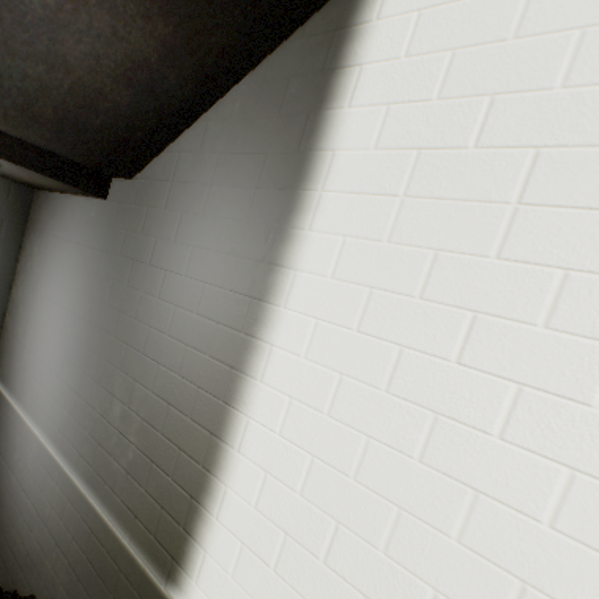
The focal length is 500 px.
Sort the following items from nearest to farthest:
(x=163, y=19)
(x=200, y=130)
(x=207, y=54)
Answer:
1. (x=163, y=19)
2. (x=207, y=54)
3. (x=200, y=130)

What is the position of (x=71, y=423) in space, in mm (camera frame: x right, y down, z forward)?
(-1595, 868, 3283)

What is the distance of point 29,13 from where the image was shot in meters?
2.26

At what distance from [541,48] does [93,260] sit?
287cm

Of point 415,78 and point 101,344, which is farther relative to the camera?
point 101,344

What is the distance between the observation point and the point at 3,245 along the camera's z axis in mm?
4549

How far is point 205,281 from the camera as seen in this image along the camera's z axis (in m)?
2.59

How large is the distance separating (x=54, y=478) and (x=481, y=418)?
3.04 meters

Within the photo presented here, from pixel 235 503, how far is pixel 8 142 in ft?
8.44

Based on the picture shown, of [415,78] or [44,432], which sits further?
[44,432]

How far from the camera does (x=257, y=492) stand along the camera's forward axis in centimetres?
202

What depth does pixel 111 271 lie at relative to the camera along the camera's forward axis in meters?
3.32

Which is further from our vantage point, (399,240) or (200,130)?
(200,130)

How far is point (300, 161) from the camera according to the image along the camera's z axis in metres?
2.32

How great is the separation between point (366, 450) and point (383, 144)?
113cm

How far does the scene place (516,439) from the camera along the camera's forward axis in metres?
1.45

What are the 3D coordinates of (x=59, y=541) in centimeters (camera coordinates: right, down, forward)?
(-164, 165, 307)

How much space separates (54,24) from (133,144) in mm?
807

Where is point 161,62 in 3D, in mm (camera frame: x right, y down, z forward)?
(-683, -1118, 2583)

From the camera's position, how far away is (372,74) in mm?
2156

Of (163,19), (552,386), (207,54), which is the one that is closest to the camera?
(552,386)

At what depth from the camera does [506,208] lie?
166 centimetres

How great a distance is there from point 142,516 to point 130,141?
2153 millimetres
